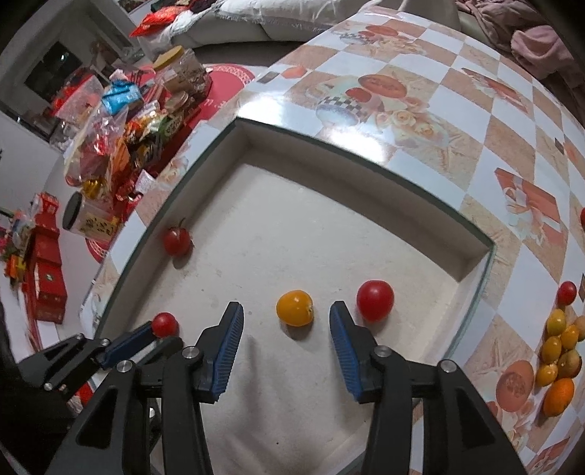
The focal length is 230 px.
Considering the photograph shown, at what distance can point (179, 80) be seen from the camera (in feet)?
1.610

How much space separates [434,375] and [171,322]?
0.551 ft

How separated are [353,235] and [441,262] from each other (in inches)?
2.53

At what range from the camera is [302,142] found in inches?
6.02

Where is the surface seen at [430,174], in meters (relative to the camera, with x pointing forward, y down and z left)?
(0.152, -0.050, -0.107)

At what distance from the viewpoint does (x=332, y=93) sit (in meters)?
0.200

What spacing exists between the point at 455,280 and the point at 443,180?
7.7cm

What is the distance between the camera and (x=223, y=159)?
0.185 m

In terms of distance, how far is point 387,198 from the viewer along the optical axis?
0.143 m

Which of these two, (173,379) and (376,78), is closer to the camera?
(173,379)

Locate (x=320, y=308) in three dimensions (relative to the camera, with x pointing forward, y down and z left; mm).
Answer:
(141, 44, -18)

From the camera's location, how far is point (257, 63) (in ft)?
3.736

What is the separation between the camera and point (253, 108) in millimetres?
219

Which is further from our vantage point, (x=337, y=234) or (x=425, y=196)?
(x=337, y=234)

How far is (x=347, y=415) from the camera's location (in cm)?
11.3

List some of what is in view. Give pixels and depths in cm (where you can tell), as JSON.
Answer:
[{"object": "stemmed red tomato", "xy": [177, 240], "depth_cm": 16.3}, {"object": "orange tomato", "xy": [295, 307], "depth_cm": 12.6}, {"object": "checkered table", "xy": [480, 117]}, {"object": "shallow white tray", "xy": [367, 233], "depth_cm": 14.9}]

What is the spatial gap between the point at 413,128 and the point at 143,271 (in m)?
0.264

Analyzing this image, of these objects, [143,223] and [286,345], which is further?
[143,223]
